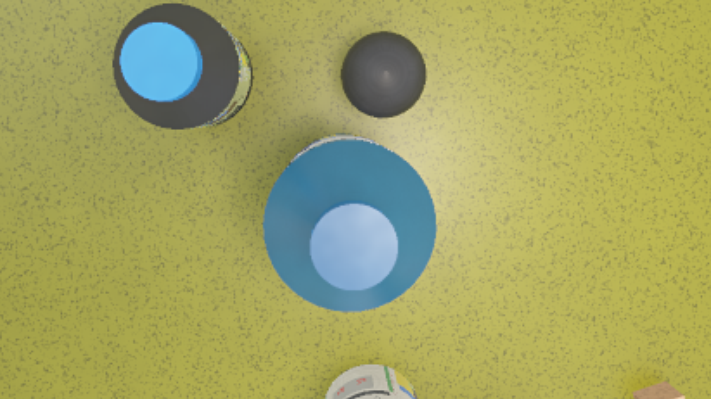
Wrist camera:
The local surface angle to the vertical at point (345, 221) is 90 deg.
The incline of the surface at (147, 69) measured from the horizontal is 0 deg.
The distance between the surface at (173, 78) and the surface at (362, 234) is 10 centimeters.
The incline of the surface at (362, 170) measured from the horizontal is 56 deg.
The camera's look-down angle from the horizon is 84 deg.
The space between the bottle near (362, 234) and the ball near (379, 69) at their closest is 1 centimeter.
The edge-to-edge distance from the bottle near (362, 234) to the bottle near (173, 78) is 4 centimeters.
